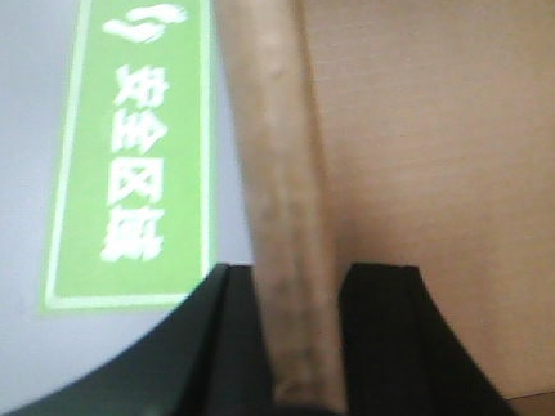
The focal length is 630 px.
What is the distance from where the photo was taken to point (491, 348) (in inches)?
11.88

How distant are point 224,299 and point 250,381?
0.021m

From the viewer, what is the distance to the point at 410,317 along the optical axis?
97 millimetres

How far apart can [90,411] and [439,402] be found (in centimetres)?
4.1

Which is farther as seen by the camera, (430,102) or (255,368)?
(430,102)

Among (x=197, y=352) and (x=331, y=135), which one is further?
(x=331, y=135)

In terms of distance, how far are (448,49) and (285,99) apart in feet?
0.805

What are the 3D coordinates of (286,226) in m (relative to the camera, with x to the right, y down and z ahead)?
(0.001, 0.002, 0.075)

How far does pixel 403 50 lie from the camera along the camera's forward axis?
0.294 meters

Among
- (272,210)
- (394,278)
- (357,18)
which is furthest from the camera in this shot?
(357,18)

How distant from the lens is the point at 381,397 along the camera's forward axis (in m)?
0.079

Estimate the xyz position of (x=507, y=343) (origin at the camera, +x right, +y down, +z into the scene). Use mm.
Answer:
(110, 64, 303)

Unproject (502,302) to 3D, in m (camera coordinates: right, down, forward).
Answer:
(0.108, 0.045, 0.303)

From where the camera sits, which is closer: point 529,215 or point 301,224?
point 301,224

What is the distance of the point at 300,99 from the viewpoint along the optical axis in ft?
0.240

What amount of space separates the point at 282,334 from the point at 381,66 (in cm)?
23.5

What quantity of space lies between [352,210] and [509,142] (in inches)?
3.30

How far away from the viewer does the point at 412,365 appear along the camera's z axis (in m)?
0.085

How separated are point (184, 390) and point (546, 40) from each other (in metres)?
0.284

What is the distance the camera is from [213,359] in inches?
3.59

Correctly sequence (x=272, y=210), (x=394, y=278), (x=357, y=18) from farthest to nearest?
(x=357, y=18)
(x=394, y=278)
(x=272, y=210)

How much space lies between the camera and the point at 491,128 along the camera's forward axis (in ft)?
0.984

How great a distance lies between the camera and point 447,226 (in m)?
0.298
